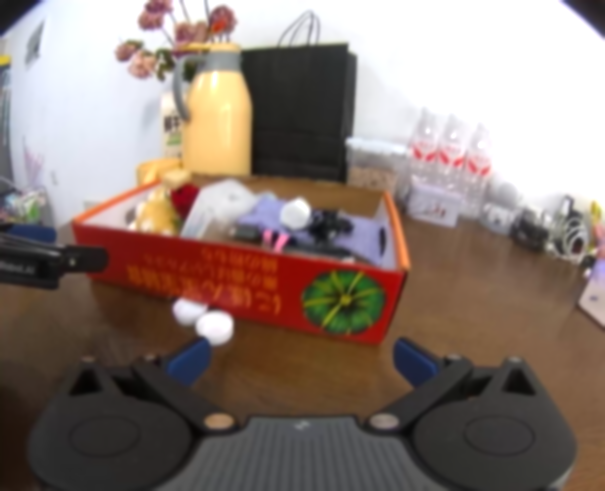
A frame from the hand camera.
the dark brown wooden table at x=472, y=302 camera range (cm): 27.2
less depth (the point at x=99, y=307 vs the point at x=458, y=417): point at x=458, y=417
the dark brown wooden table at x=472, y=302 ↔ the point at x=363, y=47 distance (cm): 57.4
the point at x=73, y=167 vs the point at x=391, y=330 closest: point at x=391, y=330
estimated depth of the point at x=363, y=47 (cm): 46.7
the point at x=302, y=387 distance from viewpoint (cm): 17.7
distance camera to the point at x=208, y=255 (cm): 19.8
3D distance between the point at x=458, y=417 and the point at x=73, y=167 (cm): 157.3
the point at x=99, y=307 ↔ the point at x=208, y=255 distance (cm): 14.2
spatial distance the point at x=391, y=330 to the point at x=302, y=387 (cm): 9.7
